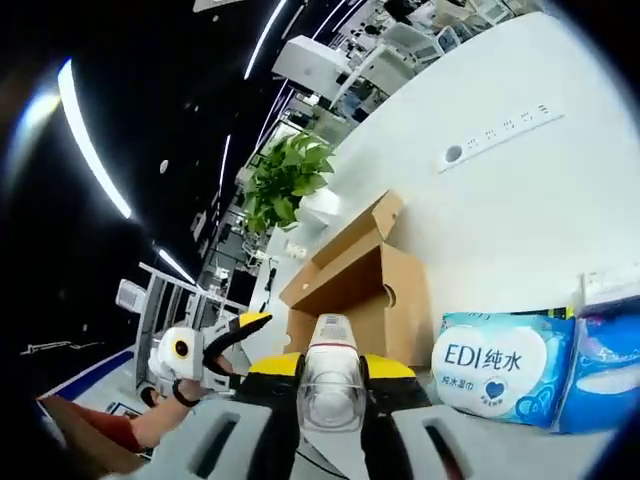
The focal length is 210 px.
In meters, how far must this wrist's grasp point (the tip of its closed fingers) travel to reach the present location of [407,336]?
0.114

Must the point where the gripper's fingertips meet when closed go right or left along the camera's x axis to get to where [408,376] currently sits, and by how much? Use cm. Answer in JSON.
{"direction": "right", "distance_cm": 2.5}

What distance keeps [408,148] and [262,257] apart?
1395 millimetres

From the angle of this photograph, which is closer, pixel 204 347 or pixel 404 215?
pixel 204 347

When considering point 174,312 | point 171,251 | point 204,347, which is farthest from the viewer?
point 171,251

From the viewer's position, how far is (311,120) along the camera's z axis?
4.957 m

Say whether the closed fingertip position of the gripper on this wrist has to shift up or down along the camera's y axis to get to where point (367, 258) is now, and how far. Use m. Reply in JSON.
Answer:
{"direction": "up", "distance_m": 0.053}

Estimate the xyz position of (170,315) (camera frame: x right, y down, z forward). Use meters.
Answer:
(-2.543, 0.928, 2.529)

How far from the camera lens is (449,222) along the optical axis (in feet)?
0.918

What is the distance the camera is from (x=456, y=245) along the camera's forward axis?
25.6 cm

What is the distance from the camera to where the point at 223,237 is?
5.702 m

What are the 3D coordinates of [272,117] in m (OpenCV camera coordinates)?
(-1.742, -4.155, 5.091)

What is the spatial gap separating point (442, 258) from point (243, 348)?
1.374 metres

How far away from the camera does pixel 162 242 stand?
3243mm

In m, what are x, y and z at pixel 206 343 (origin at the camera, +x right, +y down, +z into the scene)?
(-0.186, 0.130, 0.256)

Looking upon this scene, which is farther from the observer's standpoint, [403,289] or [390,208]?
[390,208]

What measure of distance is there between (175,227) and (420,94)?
4808 millimetres

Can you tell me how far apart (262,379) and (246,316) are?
203 mm

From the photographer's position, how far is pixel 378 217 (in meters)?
0.270

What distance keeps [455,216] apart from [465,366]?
22.1cm

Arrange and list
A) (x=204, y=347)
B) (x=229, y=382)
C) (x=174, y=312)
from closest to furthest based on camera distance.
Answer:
(x=229, y=382), (x=204, y=347), (x=174, y=312)

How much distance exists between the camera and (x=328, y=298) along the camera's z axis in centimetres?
40.2

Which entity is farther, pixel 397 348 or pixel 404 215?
pixel 404 215

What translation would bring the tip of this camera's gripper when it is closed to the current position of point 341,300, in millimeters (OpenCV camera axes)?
(9, 29, 274)

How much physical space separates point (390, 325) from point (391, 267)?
7.4cm

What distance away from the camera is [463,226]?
0.834ft

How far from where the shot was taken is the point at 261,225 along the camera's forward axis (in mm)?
649
